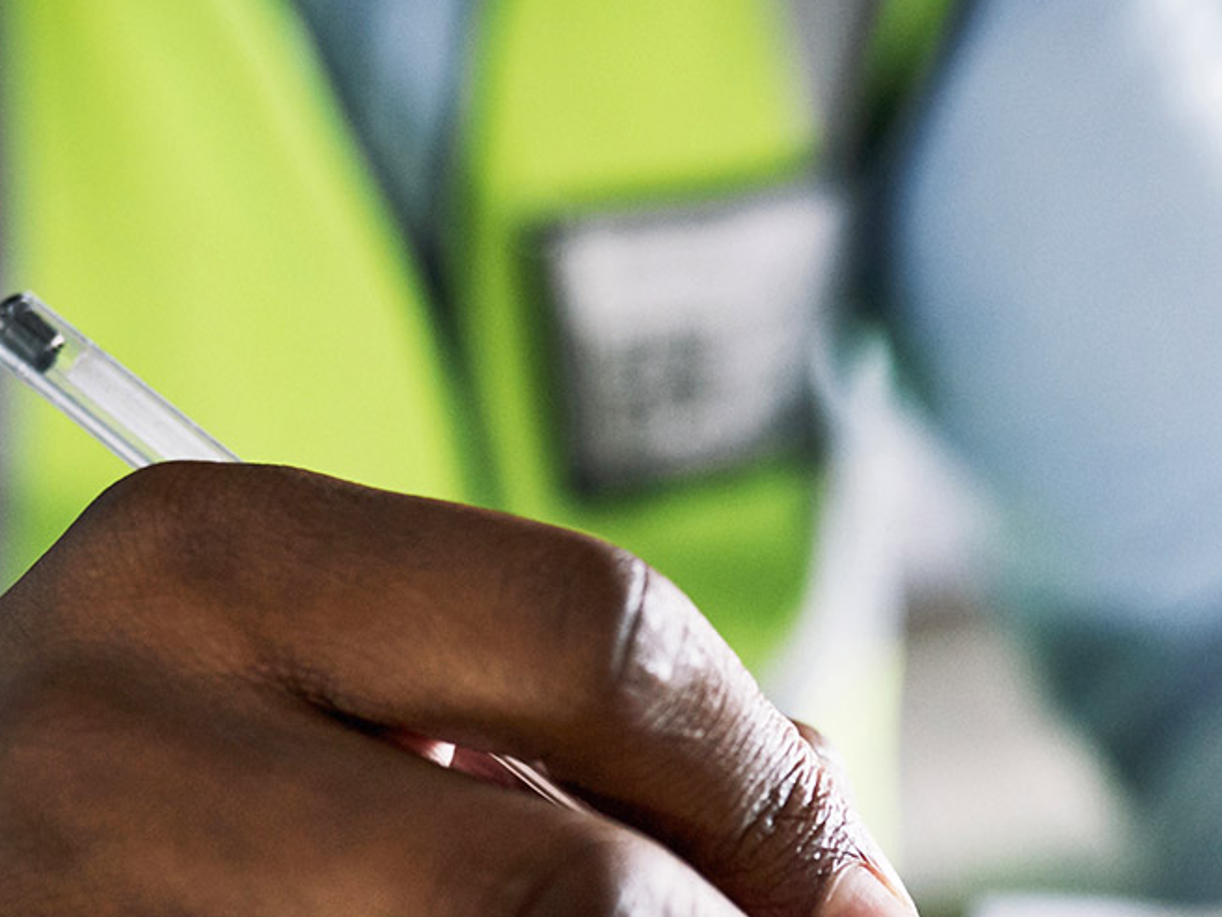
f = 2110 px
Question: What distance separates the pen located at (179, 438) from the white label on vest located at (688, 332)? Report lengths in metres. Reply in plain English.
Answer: My estimate is 0.315 m.

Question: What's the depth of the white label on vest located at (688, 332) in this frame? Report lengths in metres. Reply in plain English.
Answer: 0.523 m.

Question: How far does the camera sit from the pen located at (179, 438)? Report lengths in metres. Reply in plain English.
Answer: Estimated at 0.222 m.

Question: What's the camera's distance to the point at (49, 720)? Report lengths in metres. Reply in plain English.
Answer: I'd estimate 0.181 m.

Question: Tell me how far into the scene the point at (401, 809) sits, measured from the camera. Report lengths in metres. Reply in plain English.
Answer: About 0.177 m from the camera.

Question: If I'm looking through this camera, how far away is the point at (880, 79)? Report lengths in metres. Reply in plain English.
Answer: The depth is 0.551 m.

